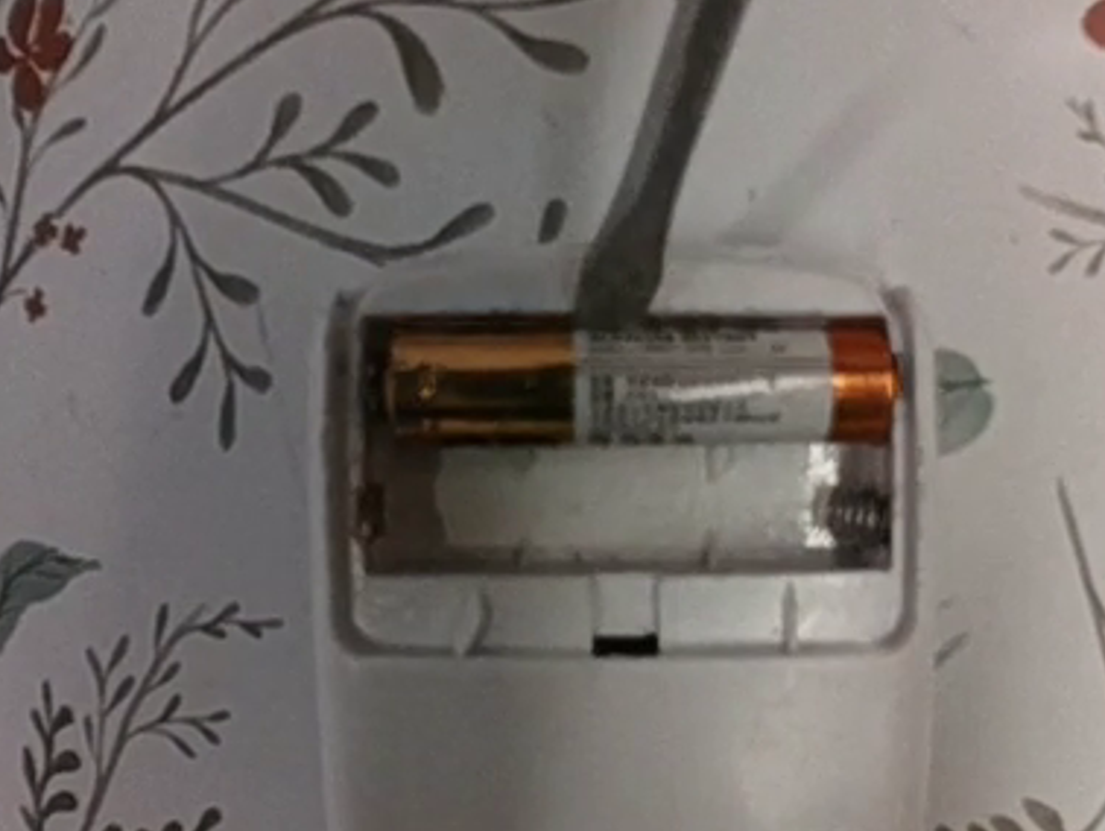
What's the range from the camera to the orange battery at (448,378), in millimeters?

81

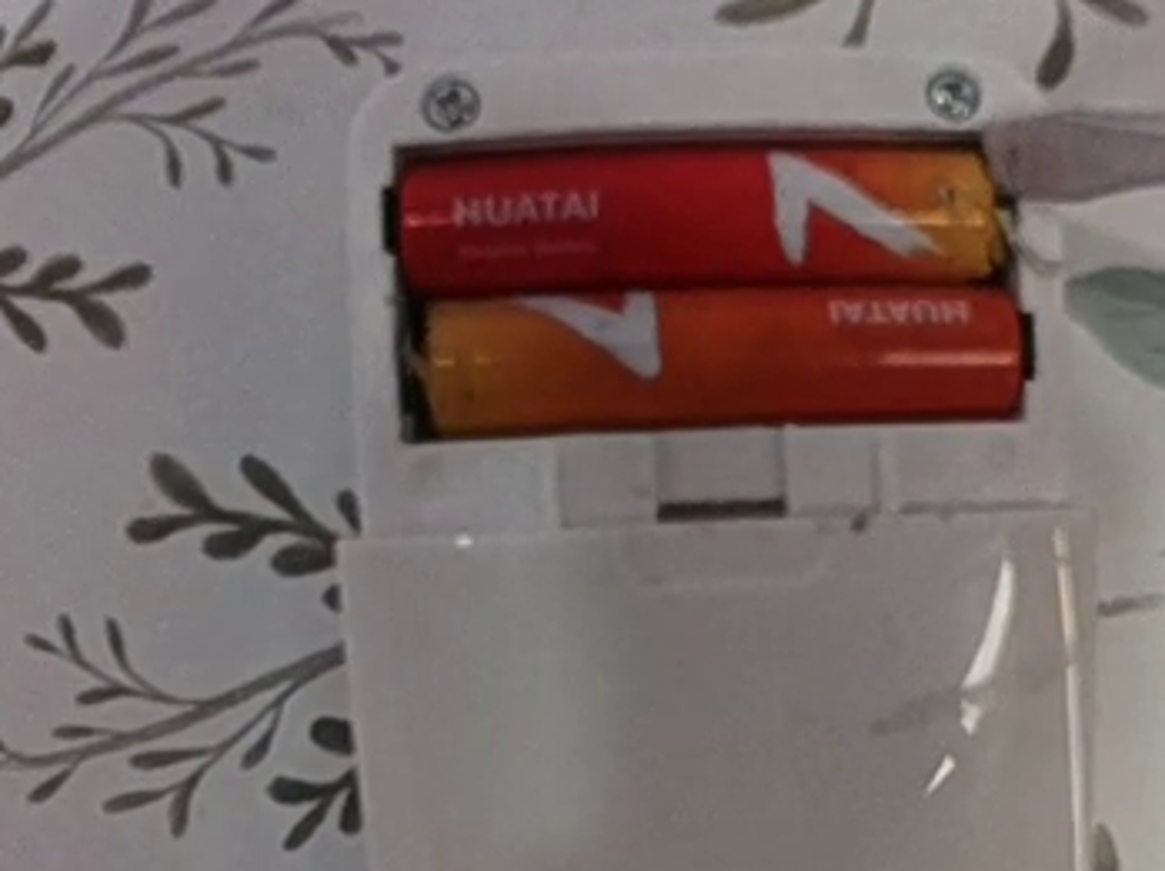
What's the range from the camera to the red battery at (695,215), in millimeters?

76

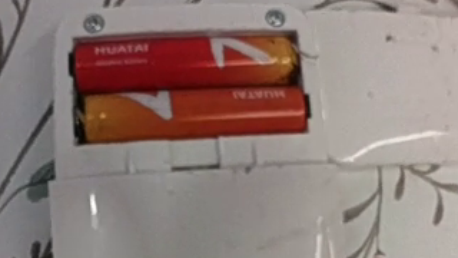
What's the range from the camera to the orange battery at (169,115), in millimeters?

91

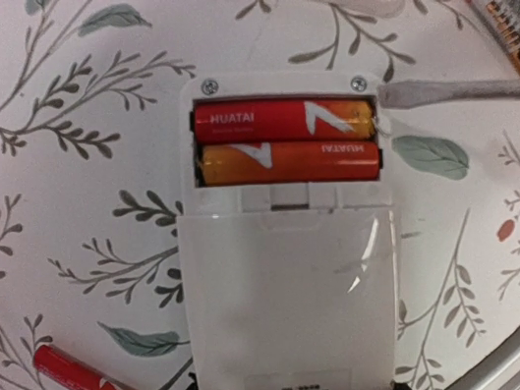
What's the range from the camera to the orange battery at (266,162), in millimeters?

77

